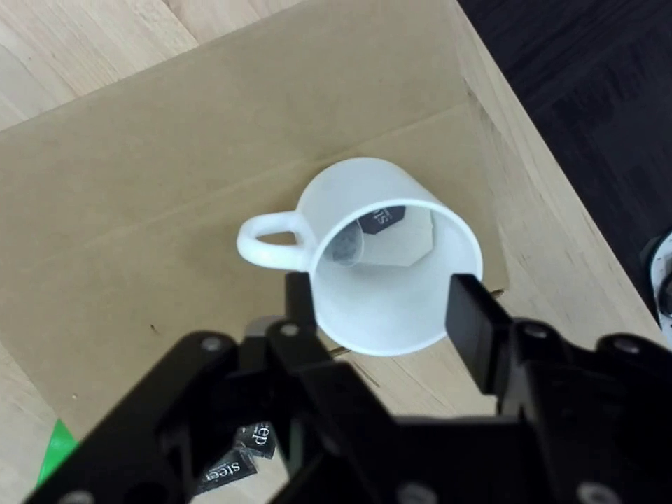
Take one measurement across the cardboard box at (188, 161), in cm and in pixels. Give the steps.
Real size: about 16.2 cm
Edges: (155, 66), (245, 323)
Size in the image = sqrt((245 - 155)^2 + (323 - 66)^2) = 272 px
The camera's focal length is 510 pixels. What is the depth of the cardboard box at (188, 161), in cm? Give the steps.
Distance from the camera = focal length * real size / size in the image = 510 * 16.2 / 272 = 30.4 cm
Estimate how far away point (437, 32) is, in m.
0.27
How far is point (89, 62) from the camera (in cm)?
34.6
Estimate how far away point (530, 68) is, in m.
1.26
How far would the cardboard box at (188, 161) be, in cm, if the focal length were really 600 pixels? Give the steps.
Distance from the camera = focal length * real size / size in the image = 600 * 16.2 / 272 = 35.7 cm
